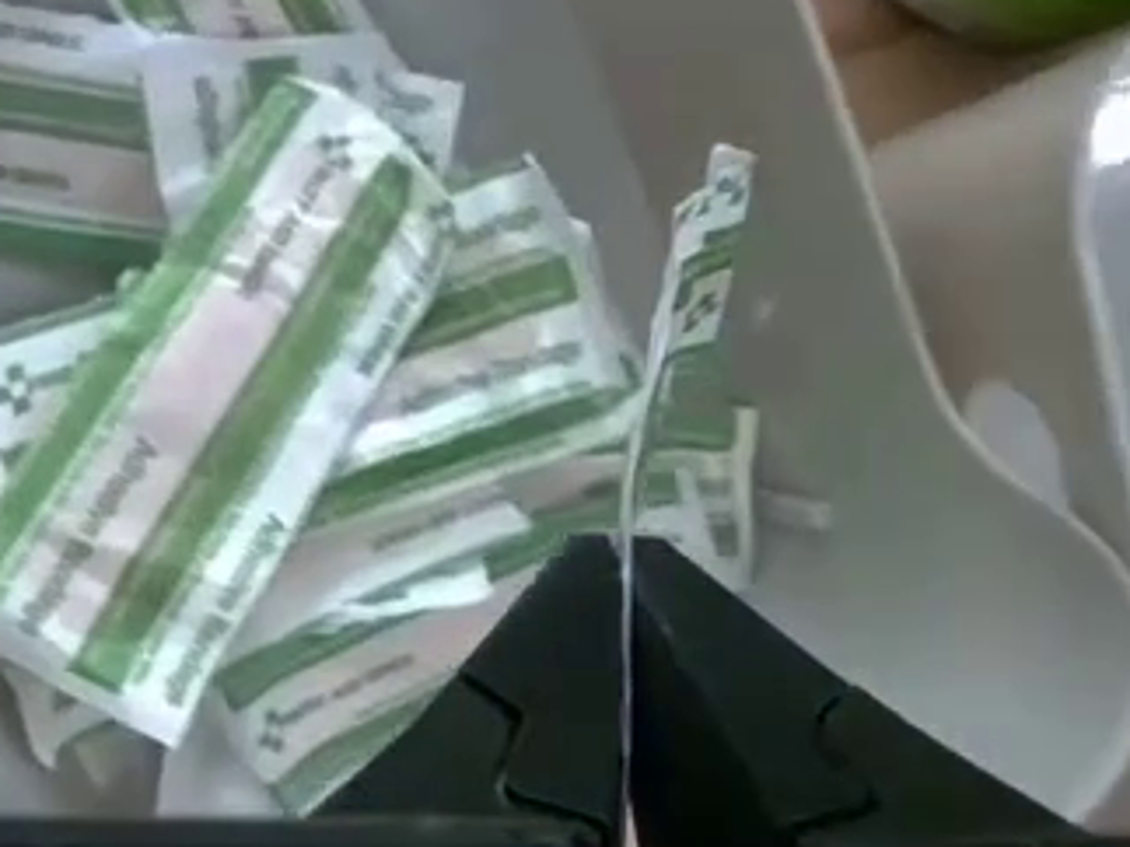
how wide is the narrow pale green-white packet seen at (145,519), more than 1 centimeter? (yes/no) Answer: Yes.
How far from the camera would you say the thin green strip seen at (309,12) is (centimetres)? Just the number. Answer: 16.4
The narrow pale green-white packet seen at (145,519) length (centimetres)? Just the number. Answer: 8.5
Estimate the camera's range to the narrow pale green-white packet seen at (145,519). Use centimetres. Just the number. Answer: 14.7
